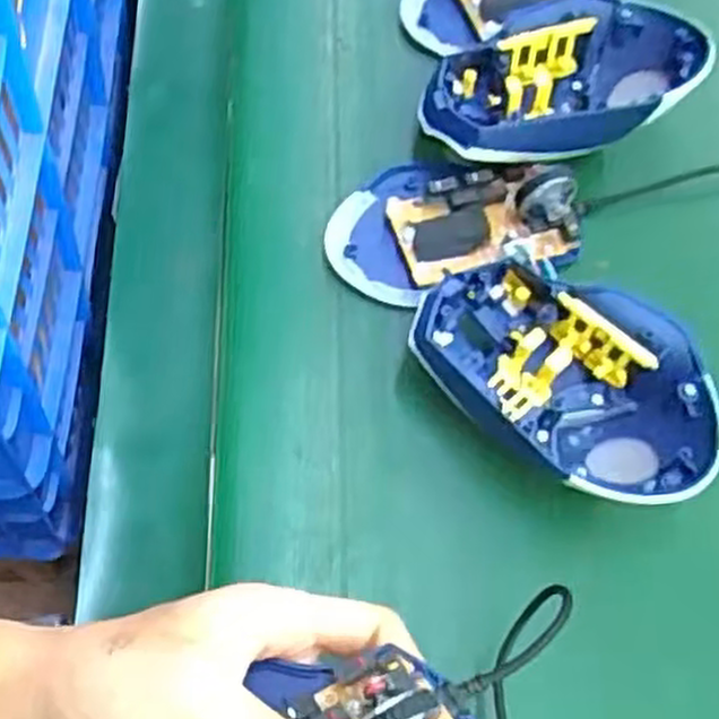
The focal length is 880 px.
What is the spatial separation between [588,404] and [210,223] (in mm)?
182

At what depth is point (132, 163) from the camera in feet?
1.404

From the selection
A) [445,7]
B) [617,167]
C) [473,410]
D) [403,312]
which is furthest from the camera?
[445,7]

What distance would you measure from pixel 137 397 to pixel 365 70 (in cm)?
21.5

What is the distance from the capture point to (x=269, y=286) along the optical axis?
405 mm

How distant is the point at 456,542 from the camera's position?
0.359 metres

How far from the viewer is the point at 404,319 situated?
0.402 meters

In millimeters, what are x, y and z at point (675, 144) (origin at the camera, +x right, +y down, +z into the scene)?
(139, -95, 458)

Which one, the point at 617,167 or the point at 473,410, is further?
the point at 617,167

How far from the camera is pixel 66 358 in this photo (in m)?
0.544

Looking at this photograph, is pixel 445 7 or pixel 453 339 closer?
pixel 453 339

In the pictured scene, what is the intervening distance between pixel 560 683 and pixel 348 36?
384mm

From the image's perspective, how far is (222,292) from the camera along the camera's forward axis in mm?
402

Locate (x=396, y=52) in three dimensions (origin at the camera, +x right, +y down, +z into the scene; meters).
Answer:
(0.014, -0.152, 0.478)

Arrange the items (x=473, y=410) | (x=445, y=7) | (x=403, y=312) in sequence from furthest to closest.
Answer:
(x=445, y=7) → (x=403, y=312) → (x=473, y=410)

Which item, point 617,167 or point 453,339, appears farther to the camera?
point 617,167

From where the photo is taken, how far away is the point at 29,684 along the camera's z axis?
248mm

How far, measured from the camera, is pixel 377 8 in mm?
491

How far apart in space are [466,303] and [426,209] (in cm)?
6.0

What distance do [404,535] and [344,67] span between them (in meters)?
0.249

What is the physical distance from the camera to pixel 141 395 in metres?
0.370

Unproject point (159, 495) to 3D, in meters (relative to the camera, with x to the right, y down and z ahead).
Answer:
(-0.082, 0.056, 0.347)

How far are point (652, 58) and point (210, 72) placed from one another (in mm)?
204
